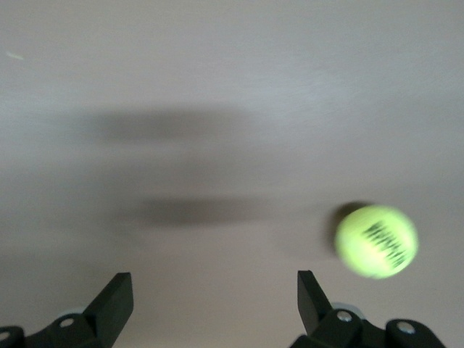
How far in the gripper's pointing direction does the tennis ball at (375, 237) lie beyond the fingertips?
3.5 in.

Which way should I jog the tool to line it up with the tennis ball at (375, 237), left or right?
Right.

